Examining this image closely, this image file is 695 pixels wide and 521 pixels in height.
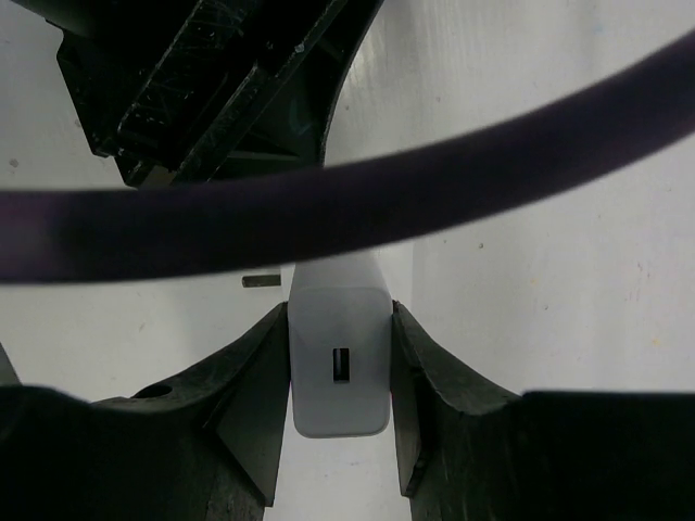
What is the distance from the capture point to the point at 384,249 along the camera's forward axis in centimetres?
23.1

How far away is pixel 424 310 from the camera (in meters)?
0.247

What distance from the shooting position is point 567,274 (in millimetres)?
250

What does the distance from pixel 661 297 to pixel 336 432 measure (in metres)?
0.235

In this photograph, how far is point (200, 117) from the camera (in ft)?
0.316

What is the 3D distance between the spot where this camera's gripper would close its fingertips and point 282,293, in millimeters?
91

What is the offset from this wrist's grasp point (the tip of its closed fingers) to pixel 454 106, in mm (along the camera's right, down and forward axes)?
(54, -93, 62)

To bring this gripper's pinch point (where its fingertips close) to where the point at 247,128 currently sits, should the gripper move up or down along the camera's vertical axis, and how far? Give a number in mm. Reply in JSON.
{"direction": "up", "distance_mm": 49}

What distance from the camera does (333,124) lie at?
20.8 centimetres

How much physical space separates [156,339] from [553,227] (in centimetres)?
22.9

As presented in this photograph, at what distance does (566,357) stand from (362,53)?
21.8 cm

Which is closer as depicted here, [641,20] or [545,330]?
[641,20]

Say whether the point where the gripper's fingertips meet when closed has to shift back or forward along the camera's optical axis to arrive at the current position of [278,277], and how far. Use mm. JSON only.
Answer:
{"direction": "forward", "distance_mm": 80}

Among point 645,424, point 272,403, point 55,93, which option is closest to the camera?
point 645,424

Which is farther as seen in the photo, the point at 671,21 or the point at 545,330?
the point at 545,330

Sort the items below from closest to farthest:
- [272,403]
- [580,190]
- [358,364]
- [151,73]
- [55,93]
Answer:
[151,73] < [272,403] < [358,364] < [55,93] < [580,190]

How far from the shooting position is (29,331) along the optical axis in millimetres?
225

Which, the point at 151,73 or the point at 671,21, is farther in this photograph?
the point at 671,21

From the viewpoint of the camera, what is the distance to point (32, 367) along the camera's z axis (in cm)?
23.2

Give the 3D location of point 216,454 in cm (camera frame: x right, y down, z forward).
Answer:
(-2.3, 3.2, 6.9)

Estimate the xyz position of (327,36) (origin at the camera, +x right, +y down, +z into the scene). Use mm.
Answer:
(-7, -55, 106)

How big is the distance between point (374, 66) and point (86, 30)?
5.46 inches

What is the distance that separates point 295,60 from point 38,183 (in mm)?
176

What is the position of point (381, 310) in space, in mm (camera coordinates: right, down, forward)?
(8, 16, 127)

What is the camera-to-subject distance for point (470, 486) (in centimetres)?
5.1

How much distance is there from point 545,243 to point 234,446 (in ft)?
0.701

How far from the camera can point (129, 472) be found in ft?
0.161
